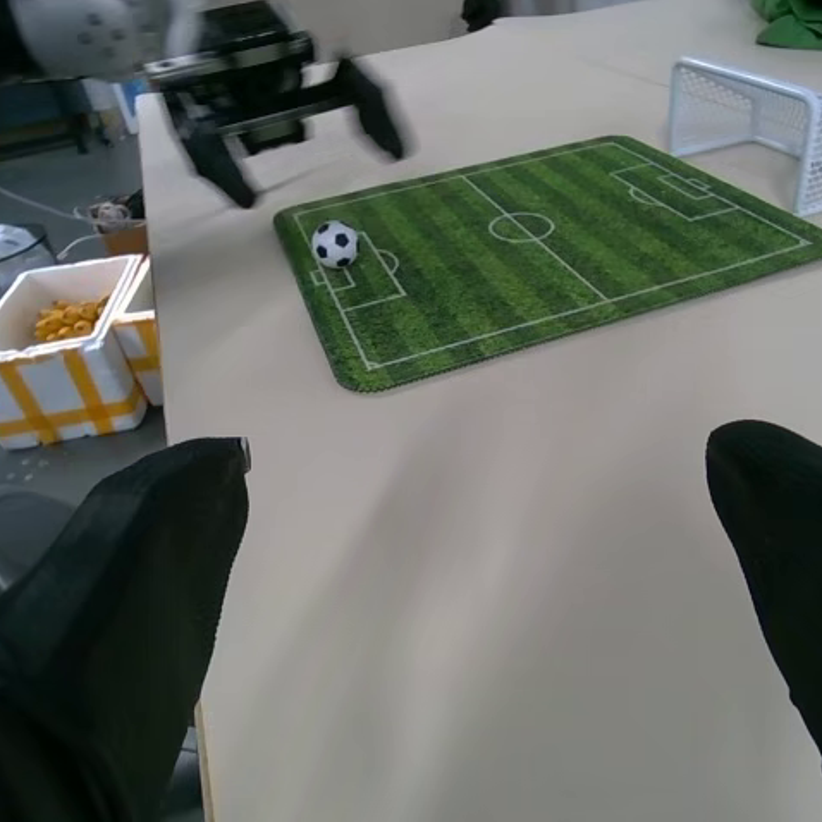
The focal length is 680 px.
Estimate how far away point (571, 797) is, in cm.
13.3
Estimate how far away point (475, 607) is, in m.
0.17
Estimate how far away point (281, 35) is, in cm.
31.0
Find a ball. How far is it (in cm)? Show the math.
Pixel: (334, 238)
Edges: (335, 220), (335, 267)
Size in the image = 267 − 220 = 47 px
Actual size ≈ 2.2 cm
Distance from the camera = focal length × actual size ÷ size in the image = 680 × 2.2 ÷ 47 = 31.8 cm
